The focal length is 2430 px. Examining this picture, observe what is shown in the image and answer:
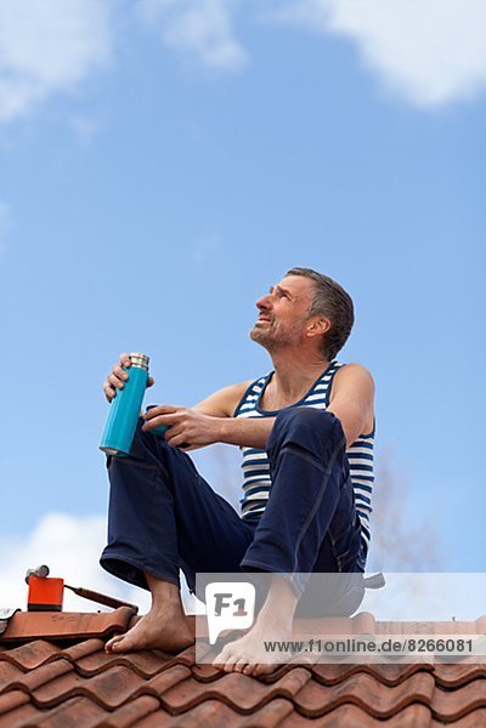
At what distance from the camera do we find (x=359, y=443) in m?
8.73

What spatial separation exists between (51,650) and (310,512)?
48.0 inches

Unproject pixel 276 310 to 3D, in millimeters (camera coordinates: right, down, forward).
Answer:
(128, -208, 9352)

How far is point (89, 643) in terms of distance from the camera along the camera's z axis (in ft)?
25.6

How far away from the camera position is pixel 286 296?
30.9 feet

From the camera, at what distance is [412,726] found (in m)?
5.90

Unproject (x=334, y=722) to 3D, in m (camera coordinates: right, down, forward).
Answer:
(0.23, 0.89, 6.01)

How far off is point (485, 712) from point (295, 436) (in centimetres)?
140

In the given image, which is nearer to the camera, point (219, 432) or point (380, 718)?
point (380, 718)

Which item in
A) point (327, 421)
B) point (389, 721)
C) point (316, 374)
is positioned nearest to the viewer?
point (389, 721)

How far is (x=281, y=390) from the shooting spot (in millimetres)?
9297

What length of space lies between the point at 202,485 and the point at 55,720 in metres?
2.39

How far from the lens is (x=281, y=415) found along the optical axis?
7.53m

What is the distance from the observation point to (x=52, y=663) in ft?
23.9

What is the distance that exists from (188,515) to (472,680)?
1.55 m

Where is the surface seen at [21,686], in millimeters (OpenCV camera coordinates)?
(-605, 880, 6633)

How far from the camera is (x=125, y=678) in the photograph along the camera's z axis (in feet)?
22.6

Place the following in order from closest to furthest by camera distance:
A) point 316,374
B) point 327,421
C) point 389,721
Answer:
1. point 389,721
2. point 327,421
3. point 316,374

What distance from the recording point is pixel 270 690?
6379 millimetres

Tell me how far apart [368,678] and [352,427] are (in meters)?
1.52

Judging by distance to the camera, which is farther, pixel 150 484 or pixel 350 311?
pixel 350 311

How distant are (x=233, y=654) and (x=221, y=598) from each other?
84 cm
